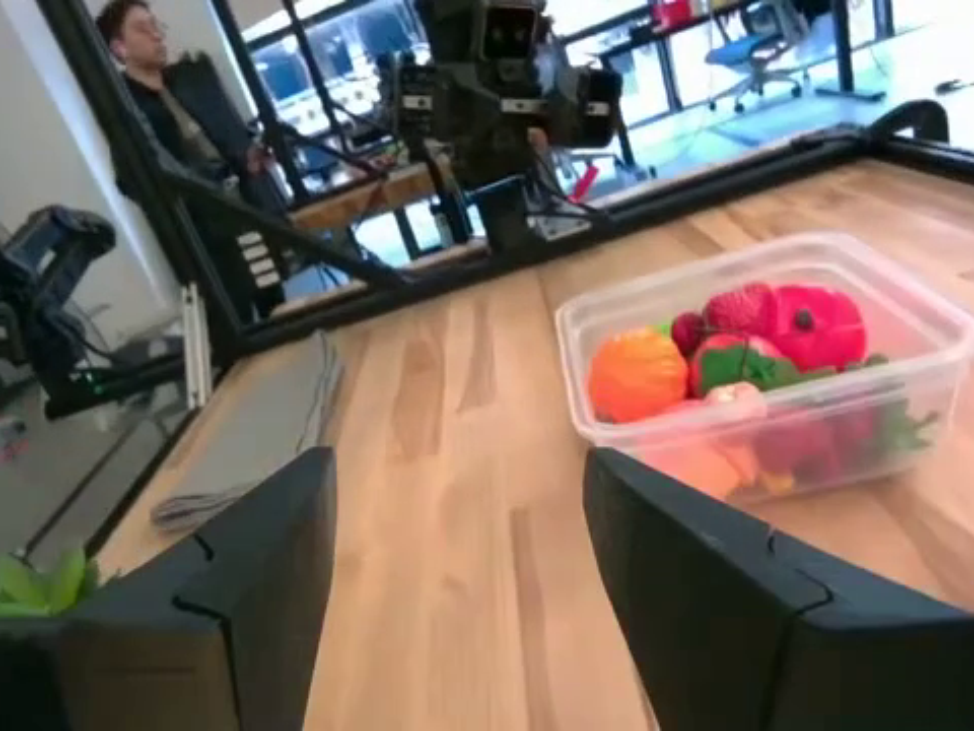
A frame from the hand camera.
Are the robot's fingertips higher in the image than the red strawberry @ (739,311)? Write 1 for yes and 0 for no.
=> 0.
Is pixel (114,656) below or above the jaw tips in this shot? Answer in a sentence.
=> Pixel (114,656) appears below the jaw tips in the shot.
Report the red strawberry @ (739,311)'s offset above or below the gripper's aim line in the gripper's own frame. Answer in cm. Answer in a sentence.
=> For the arm to point straight at the red strawberry @ (739,311), its up/down shift in the gripper frame is 4.3 centimetres down.
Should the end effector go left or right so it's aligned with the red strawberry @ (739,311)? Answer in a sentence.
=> The side of the gripper that the red strawberry @ (739,311) is on is the right.
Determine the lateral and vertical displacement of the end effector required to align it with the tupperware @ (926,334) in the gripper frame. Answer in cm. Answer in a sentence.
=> In the gripper's own frame, pointing the fingers straight at the tupperware @ (926,334) calls for a shift of 22.2 centimetres right and 3.6 centimetres down.
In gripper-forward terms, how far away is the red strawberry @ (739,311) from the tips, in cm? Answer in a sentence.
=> The approach-axis offset between the TCP and the red strawberry @ (739,311) is 24.9 centimetres.
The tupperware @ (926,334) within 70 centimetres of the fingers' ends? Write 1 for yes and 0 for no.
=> 1
